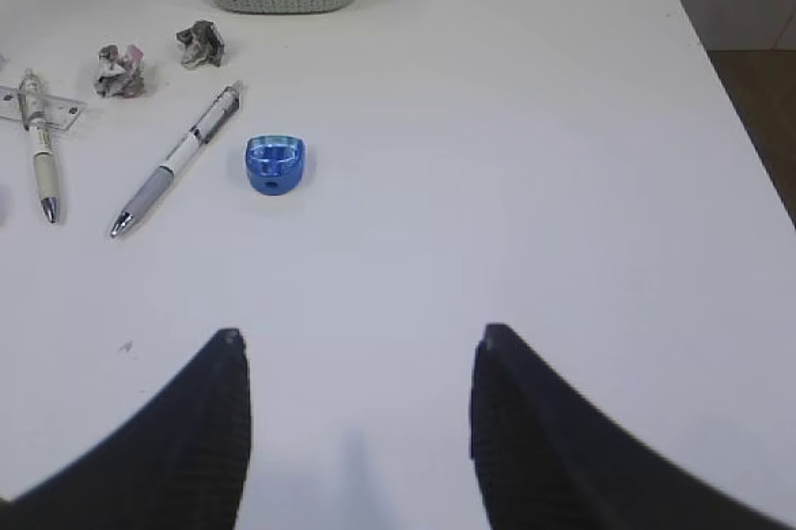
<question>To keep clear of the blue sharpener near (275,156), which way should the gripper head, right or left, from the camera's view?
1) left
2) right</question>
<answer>2</answer>
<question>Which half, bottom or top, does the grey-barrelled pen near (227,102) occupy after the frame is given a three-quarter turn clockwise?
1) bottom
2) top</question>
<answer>1</answer>
